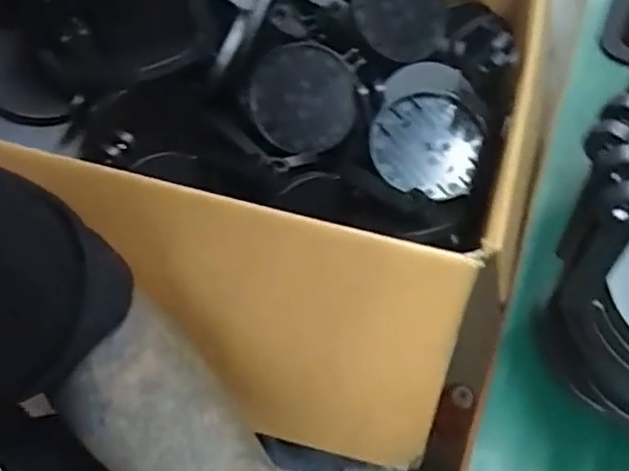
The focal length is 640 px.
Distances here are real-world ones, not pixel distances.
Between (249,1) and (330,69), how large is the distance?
0.312ft

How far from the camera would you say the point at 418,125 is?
0.554 metres

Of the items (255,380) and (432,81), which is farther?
(432,81)

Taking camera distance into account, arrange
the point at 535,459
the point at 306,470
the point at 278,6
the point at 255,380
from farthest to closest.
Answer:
the point at 278,6
the point at 306,470
the point at 255,380
the point at 535,459

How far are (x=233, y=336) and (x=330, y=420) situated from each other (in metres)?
0.094

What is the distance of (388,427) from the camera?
1.488 feet

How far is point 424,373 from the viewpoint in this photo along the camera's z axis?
43.3 centimetres

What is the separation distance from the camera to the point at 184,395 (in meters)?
0.365

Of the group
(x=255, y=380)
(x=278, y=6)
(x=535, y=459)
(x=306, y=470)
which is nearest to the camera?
(x=535, y=459)

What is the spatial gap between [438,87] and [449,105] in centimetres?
2.1

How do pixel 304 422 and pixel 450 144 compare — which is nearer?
pixel 304 422

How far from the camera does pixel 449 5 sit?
0.631m

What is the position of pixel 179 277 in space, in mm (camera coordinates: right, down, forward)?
(-85, 27, 416)

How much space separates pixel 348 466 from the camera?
54.8cm

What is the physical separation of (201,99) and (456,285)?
1.065ft

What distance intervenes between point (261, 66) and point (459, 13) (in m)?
0.207

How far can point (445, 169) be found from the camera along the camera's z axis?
0.539 meters

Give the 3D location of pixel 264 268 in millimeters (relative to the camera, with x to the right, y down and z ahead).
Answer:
(-30, 21, 406)

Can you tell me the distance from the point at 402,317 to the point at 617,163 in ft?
0.694

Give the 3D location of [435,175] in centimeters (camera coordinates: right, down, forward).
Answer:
(10.4, -5.1, 53.8)

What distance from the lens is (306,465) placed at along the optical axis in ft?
1.763

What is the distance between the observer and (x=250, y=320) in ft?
1.397

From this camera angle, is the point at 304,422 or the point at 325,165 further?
the point at 325,165
